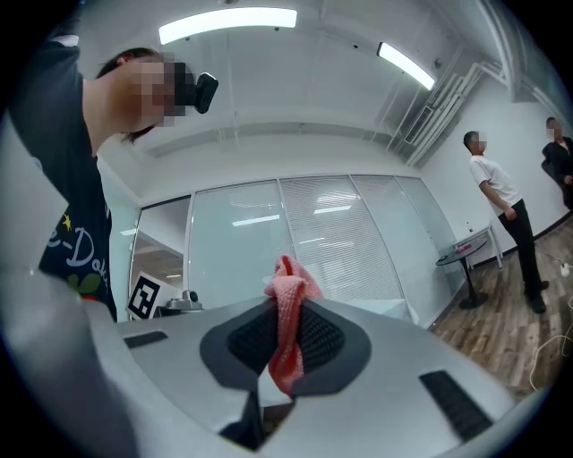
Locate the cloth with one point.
(287, 321)
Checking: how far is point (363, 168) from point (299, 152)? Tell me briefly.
A straight line from point (363, 168) to point (299, 152) would be 3.8 feet long.
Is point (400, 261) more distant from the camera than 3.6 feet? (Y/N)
Y.
